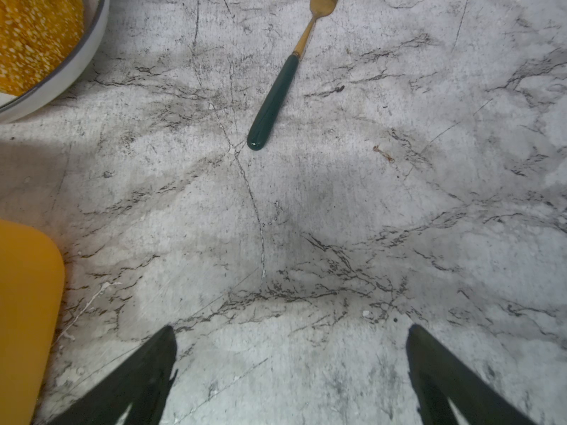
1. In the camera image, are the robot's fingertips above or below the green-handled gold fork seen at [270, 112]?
below
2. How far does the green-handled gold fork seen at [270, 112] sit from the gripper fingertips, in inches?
6.0
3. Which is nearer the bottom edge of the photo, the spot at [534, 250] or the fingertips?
the fingertips
